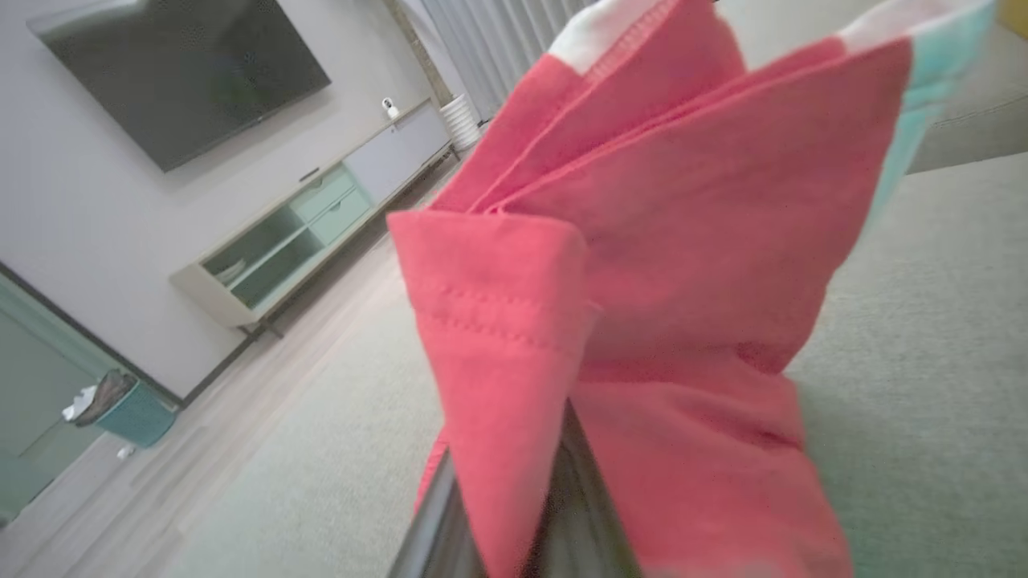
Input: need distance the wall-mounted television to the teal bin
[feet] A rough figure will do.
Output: roughly 5 feet
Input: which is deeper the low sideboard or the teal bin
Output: The low sideboard is more distant.
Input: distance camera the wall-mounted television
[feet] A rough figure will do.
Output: Maybe 6 feet.
